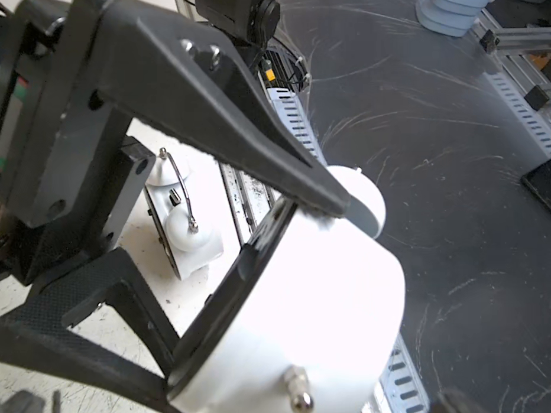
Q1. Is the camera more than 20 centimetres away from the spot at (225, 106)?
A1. no

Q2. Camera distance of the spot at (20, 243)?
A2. 14.1 centimetres

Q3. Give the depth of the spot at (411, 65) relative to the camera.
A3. 62.0 centimetres

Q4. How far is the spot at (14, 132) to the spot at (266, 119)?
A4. 7.6 centimetres

